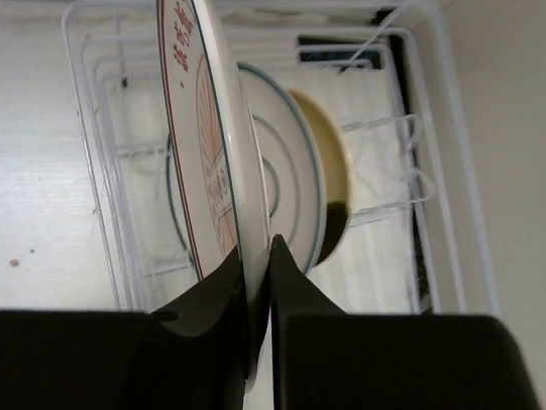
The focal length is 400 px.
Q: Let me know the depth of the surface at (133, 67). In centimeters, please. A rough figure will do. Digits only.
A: 37
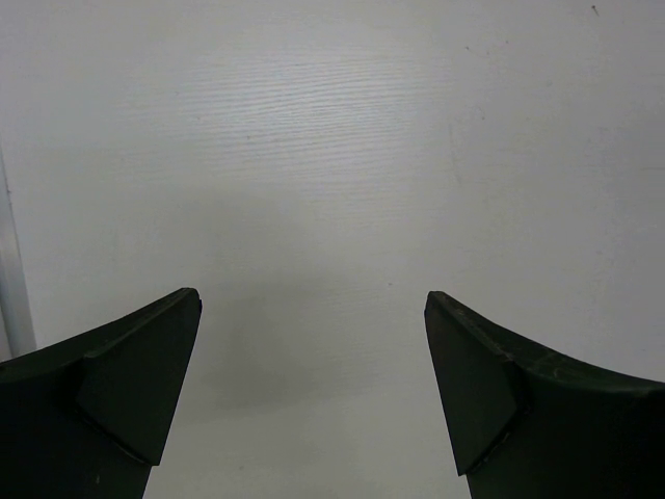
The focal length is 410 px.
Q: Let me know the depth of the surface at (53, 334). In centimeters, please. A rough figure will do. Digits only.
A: 33
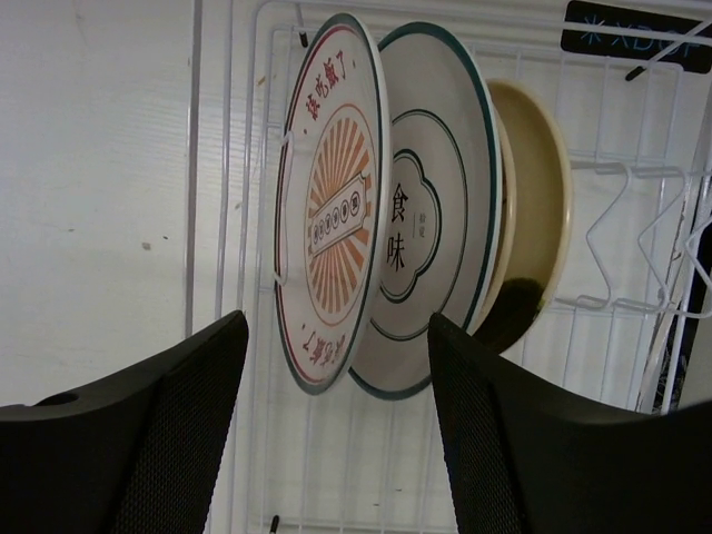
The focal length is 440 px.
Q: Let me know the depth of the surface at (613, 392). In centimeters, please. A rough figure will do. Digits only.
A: 34
